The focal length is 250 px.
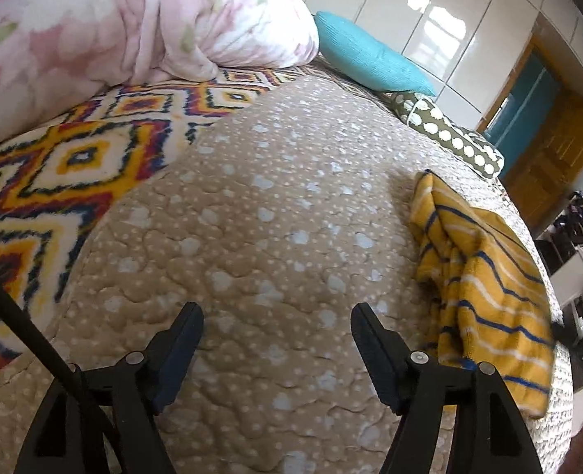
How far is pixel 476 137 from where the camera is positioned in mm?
624

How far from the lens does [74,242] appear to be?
113 millimetres

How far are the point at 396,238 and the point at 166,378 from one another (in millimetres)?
214

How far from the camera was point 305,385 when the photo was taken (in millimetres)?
112

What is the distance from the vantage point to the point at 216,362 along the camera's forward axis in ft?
0.343

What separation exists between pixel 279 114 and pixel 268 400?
0.312m

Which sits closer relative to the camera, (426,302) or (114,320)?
(114,320)

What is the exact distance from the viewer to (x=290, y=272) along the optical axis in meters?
0.155

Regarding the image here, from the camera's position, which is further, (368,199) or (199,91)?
(199,91)

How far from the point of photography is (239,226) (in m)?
0.162

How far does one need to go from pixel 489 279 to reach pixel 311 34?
0.623 m

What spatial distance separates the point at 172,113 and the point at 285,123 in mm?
135

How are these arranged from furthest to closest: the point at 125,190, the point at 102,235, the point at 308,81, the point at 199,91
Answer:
the point at 308,81
the point at 199,91
the point at 125,190
the point at 102,235

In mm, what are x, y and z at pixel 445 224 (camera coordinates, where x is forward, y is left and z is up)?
(193, -136, 12)

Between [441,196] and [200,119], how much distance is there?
0.864 ft

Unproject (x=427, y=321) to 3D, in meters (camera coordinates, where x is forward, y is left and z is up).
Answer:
(0.170, -0.108, -0.066)

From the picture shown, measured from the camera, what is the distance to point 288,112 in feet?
1.052

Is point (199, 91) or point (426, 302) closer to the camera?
point (426, 302)

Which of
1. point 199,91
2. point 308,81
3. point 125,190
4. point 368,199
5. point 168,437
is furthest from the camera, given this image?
point 308,81

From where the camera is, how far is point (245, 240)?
0.516 ft

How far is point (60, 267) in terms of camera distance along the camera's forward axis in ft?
0.328

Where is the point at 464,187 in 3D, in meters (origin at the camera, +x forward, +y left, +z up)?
(0.437, -0.367, 0.105)

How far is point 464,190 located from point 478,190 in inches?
4.30
